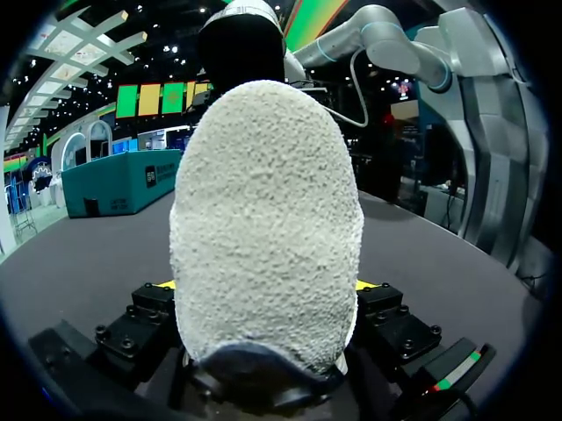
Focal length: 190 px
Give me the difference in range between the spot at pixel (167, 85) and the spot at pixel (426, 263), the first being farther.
3405 millimetres, approximately.
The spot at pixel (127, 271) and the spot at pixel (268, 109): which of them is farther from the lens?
The spot at pixel (127, 271), by depth.
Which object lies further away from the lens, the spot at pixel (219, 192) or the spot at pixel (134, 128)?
It would be the spot at pixel (134, 128).
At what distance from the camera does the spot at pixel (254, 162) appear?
The spot at pixel (254, 162) sits about 54 millimetres away.
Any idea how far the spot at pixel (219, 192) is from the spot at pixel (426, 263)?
Around 238 millimetres, point to point.
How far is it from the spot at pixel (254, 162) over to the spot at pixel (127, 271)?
I get 205 millimetres.
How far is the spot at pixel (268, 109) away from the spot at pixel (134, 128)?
Roughly 5719 millimetres in a straight line.
